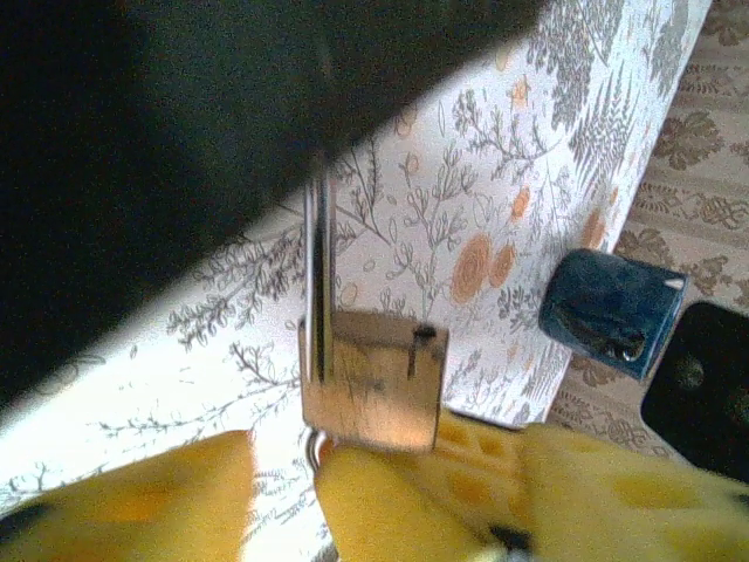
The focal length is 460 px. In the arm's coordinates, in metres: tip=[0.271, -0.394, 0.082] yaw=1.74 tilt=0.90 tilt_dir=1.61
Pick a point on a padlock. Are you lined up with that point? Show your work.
Padlock: pixel (375, 381)
Spot straight below the gripper: (387, 448)
Gap right in the image ≈ 0.002 m
Gap up in the image ≈ 0.016 m
Image right, in the arm's axes = (cos(yaw), sin(yaw)) = (cos(1.74), sin(1.74)) = (-0.168, 0.986)
Image up, in the arm's axes = (-sin(yaw), cos(yaw)) = (-0.986, -0.168)
Move = gap right · image right + gap up · image up = 0.002 · (-0.168, 0.986) + 0.016 · (-0.986, -0.168) = (-0.016, -0.001) m
New position = tip + move = (0.271, -0.394) + (-0.016, -0.001) = (0.255, -0.395) m
Distance to move = √((-0.016)² + (-0.001)²) = 0.016 m
Lined up (within 0.02 m)? 0.016 < 0.02, so yes
